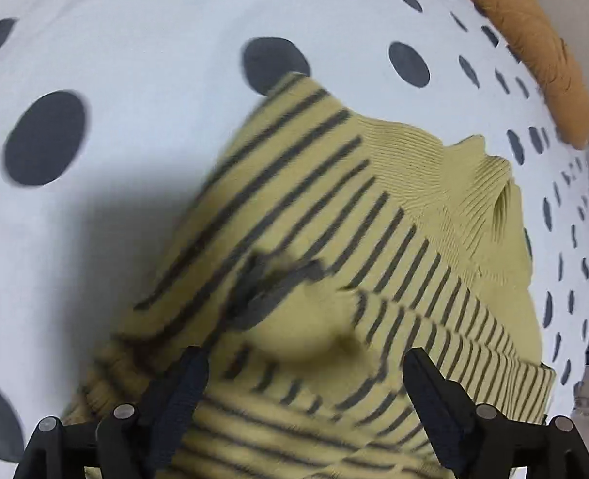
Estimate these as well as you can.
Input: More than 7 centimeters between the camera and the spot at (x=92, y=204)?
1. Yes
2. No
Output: 1
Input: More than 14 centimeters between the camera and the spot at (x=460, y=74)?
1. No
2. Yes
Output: 2
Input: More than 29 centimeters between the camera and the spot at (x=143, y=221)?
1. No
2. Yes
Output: 1
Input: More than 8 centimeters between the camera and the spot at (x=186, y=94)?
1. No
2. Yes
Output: 2
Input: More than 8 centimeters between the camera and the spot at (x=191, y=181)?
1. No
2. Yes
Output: 2
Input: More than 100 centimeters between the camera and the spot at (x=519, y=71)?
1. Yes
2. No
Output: 2
